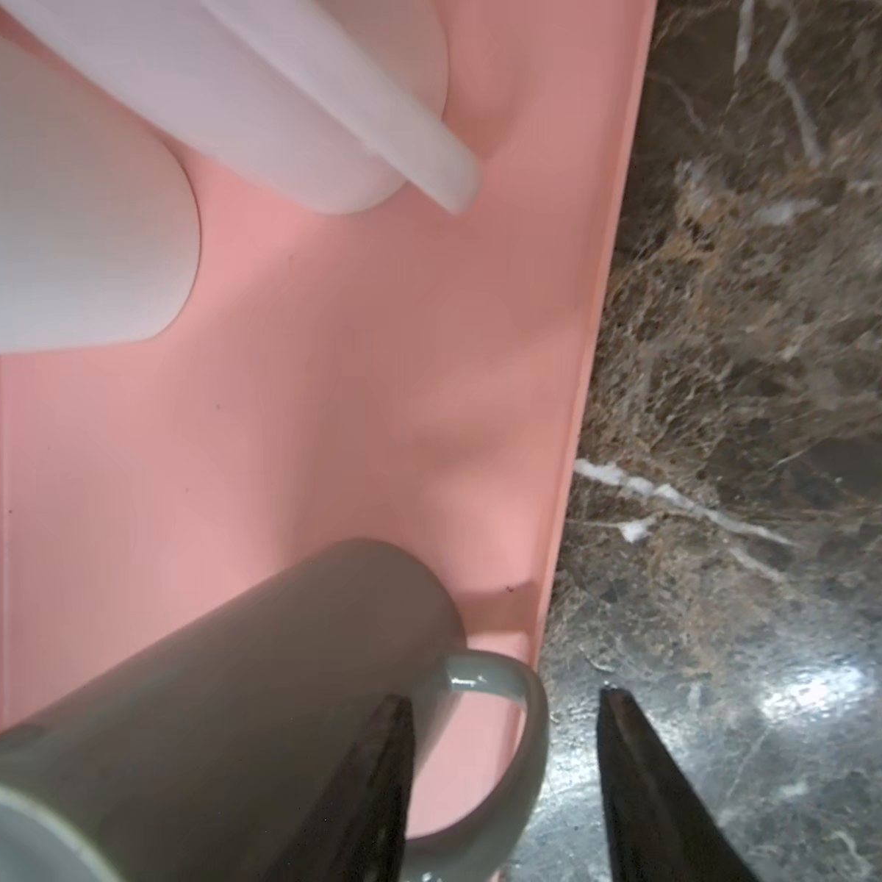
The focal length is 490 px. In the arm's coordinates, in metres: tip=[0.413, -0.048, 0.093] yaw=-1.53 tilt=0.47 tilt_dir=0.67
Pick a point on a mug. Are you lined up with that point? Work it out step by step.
Mug: pixel (165, 776)
Spot straight below the gripper: (566, 570)
Error right in the picture ≈ -0.052 m
Error up in the picture ≈ -0.004 m
Picture right, in the arm's axes = (cos(yaw), sin(yaw)) = (cos(-1.53), sin(-1.53)) = (0.041, -0.999)
Picture up, in the arm's axes = (-sin(yaw), cos(yaw)) = (0.999, 0.041)
Move = error right × picture right + error up × picture up = -0.052 × (0.041, -0.999) + (-0.004) × (0.999, 0.041) = (-0.006, 0.052) m
New position = tip + move = (0.413, -0.048) + (-0.006, 0.052) = (0.407, 0.004) m
Distance to move = √((-0.006)² + 0.052²) = 0.052 m
Lined up (within 0.02 m)? 0.052 ≥ 0.02, so no
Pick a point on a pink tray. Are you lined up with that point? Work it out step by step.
Pink tray: pixel (356, 393)
Spot straight below the gripper: (566, 570)
Error right in the picture ≈ -0.077 m
Error up in the picture ≈ 0.056 m
Picture right, in the arm's axes = (cos(yaw), sin(yaw)) = (cos(-1.53), sin(-1.53)) = (0.041, -0.999)
Picture up, in the arm's axes = (-sin(yaw), cos(yaw)) = (0.999, 0.041)
Move = error right × picture right + error up × picture up = -0.077 × (0.041, -0.999) + 0.056 × (0.999, 0.041) = (0.053, 0.079) m
New position = tip + move = (0.413, -0.048) + (0.053, 0.079) = (0.466, 0.031) m
Distance to move = √(0.053² + 0.079²) = 0.095 m
Lined up (within 0.02 m)? 0.095 ≥ 0.02, so no
